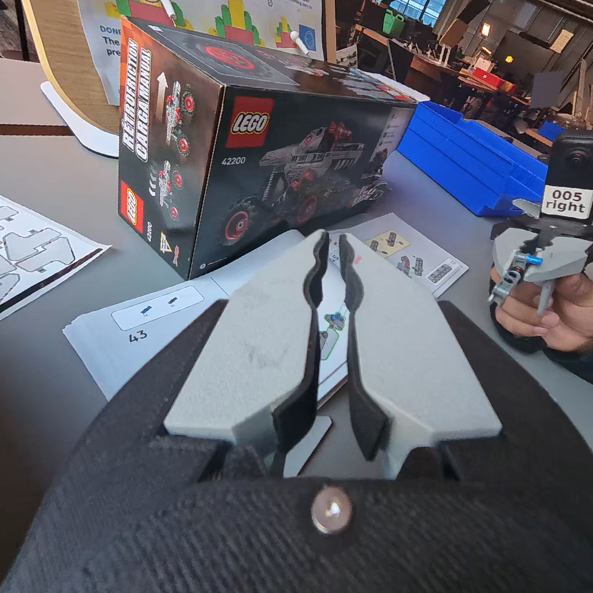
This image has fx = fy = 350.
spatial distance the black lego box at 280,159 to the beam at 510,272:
0.169 metres.
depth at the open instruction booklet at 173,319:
0.237 metres.
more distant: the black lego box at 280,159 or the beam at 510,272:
The black lego box.
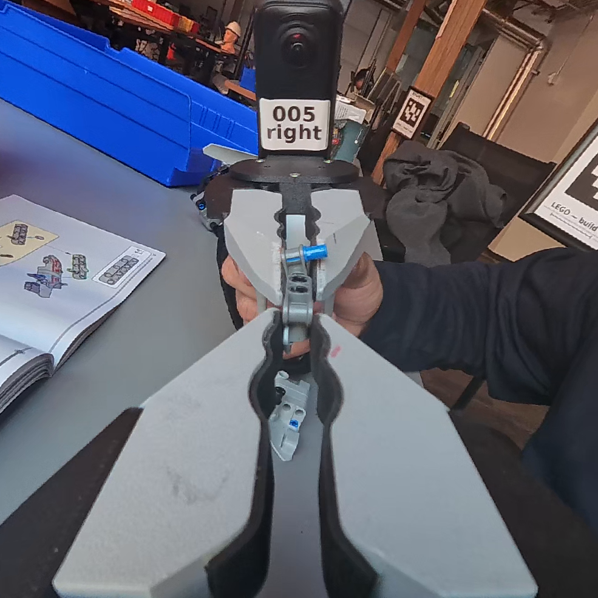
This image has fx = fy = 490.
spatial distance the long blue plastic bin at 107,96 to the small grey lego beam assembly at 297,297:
0.529 metres.
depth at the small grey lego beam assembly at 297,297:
0.159 metres.
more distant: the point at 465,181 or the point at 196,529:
The point at 465,181.
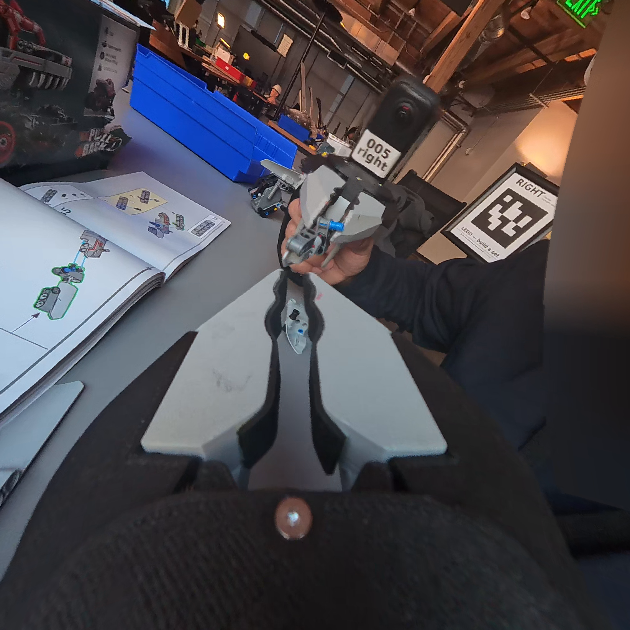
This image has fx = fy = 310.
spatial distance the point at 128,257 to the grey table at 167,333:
0.059 metres.
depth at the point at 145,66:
0.521 metres.
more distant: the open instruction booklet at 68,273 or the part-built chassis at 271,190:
The part-built chassis.
